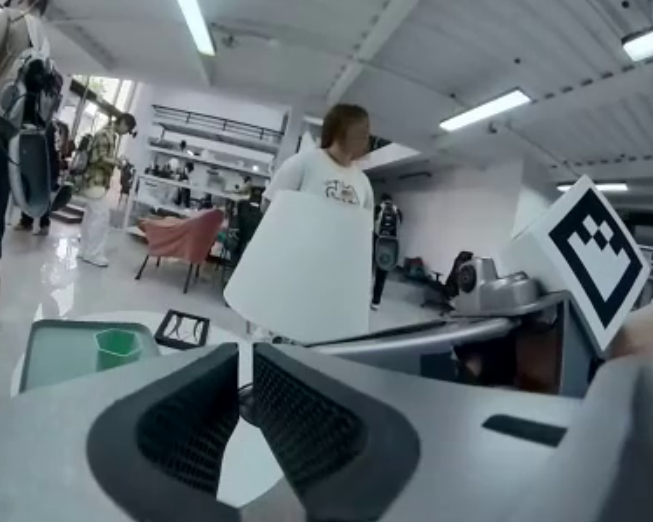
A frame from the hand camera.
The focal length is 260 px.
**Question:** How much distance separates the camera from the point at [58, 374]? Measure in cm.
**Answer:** The point at [58, 374] sits about 25.7 cm away.

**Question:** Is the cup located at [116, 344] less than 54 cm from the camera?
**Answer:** Yep.

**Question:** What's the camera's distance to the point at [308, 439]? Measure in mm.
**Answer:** Depth: 85 mm.

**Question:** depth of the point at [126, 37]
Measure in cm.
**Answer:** It's roughly 202.7 cm from the lens.

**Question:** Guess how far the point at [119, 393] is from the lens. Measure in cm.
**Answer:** Maybe 5.9 cm.

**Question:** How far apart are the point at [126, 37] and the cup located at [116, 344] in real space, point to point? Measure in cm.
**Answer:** It's about 417.7 cm.

